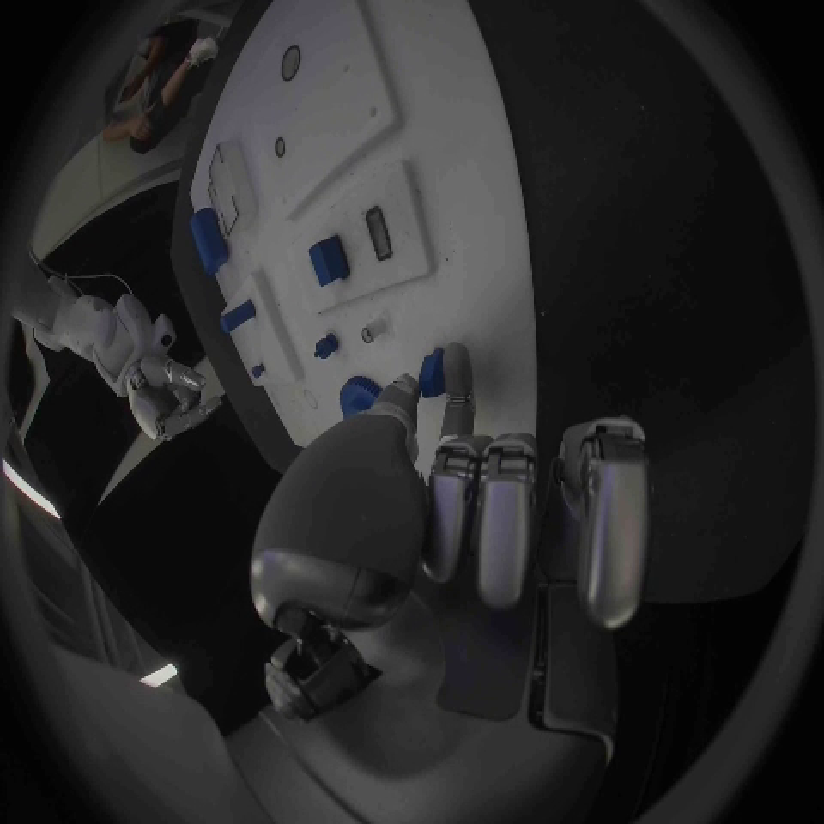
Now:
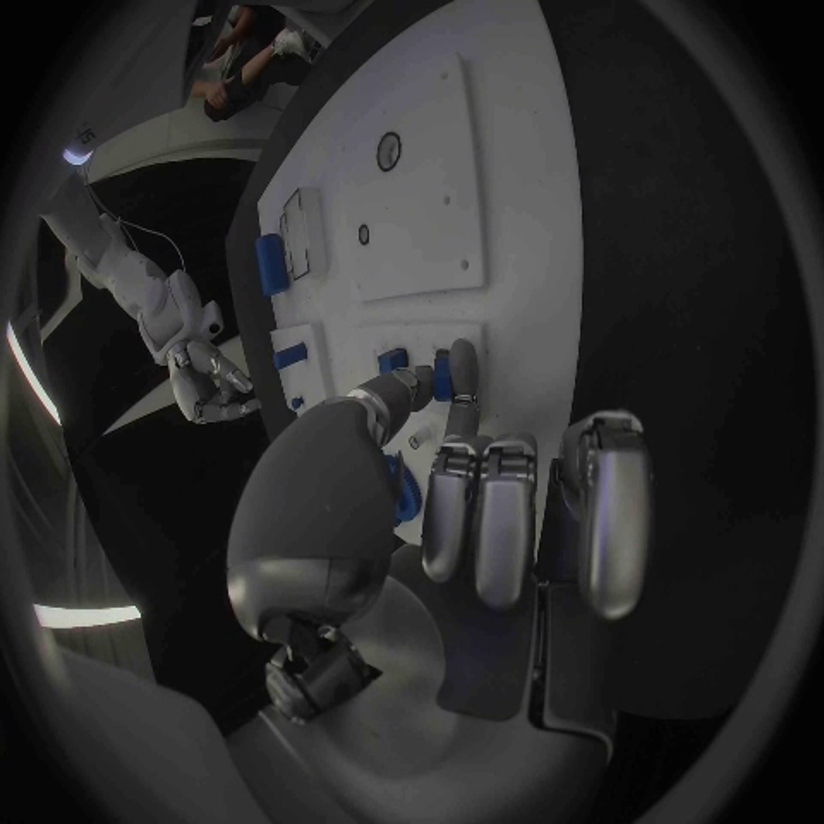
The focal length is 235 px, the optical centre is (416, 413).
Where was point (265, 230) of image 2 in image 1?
[197, 208]
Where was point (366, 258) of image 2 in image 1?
[286, 168]
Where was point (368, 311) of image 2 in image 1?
[299, 224]
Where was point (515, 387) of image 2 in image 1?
[457, 214]
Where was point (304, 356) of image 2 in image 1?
[253, 312]
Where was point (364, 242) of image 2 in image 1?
[282, 154]
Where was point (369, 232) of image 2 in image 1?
[285, 142]
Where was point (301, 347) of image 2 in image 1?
[248, 304]
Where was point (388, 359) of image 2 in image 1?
[318, 245]
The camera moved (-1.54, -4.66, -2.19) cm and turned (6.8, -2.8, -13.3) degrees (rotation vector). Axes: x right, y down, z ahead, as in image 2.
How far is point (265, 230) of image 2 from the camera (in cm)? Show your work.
Match in image 1: (197, 208)
Lens distortion: too large to triangulate
Estimated depth ≈ 25.1 cm
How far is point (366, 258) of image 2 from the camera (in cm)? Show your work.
Match in image 1: (286, 168)
Lens distortion: too large to triangulate
Estimated depth ≈ 15.2 cm
